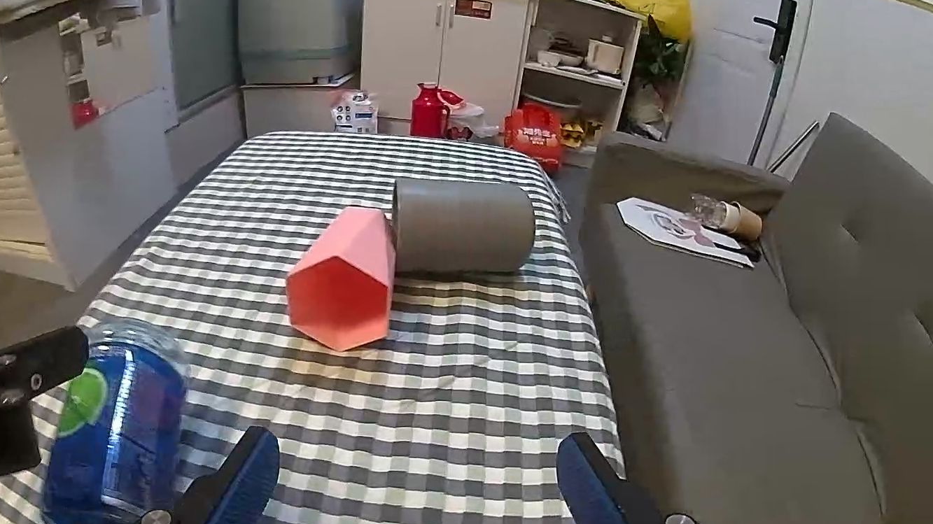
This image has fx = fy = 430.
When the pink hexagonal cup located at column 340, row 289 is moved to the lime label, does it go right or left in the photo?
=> left
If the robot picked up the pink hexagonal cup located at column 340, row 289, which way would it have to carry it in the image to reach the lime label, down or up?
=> down
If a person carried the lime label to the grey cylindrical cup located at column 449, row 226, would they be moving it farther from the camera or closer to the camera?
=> farther
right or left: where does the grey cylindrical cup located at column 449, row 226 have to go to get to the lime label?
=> left
